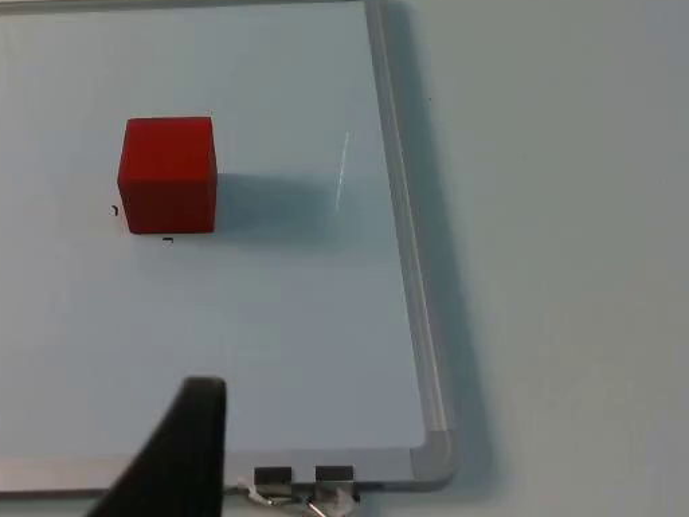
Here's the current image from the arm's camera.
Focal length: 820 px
1. Counting pixel columns from the left edge, does the red cube at <168, 167> come after the middle column?
no
2. To slide the red cube at <168, 167> to the nearest side edge of the photo, which way should it move, right or left?
left
